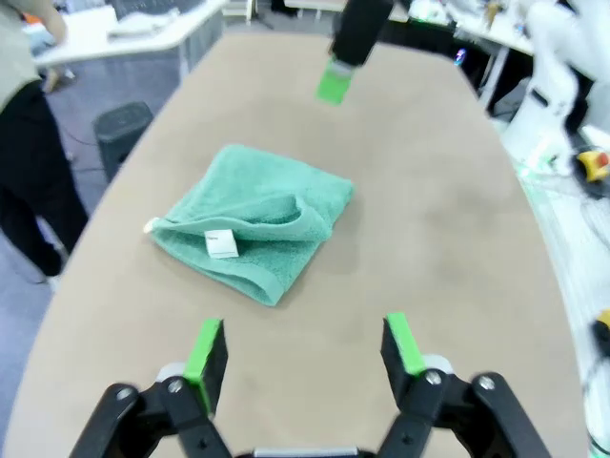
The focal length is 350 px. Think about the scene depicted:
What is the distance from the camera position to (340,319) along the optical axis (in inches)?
12.68

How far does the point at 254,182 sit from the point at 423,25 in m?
1.602

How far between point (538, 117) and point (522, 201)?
1.208 ft

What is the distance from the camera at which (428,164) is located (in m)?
0.477

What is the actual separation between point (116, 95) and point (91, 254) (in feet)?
8.145

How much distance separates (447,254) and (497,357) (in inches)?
5.19

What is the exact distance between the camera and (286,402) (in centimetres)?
27.0

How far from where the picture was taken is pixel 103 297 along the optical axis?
0.315m

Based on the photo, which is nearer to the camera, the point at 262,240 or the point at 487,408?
the point at 487,408

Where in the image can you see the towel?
(253, 219)

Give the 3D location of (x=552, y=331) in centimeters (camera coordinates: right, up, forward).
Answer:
(28.8, -11.0, 31.6)

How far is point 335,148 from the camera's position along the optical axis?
1.578 feet

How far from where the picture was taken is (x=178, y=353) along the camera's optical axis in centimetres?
28.9

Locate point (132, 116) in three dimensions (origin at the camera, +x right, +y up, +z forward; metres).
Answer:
(-0.738, 0.515, 1.313)

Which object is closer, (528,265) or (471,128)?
(528,265)

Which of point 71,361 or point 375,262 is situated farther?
point 375,262

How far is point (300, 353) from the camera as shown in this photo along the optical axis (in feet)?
0.980

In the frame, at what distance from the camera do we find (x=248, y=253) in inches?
13.96
